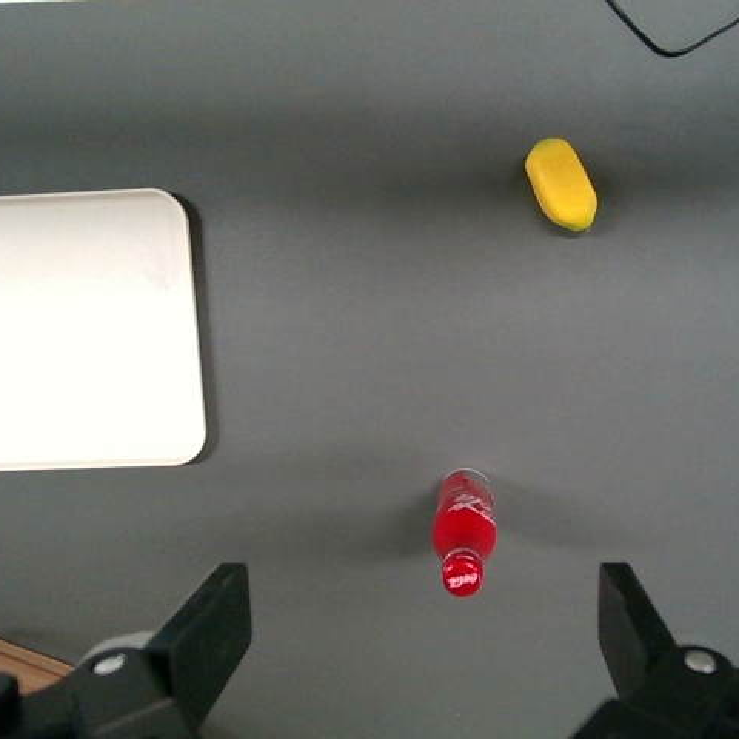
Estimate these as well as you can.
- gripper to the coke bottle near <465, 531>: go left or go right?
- Right
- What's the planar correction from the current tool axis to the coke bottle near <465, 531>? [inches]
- 0.6 inches right and 4.2 inches down
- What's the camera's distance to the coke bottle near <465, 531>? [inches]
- 17.6 inches
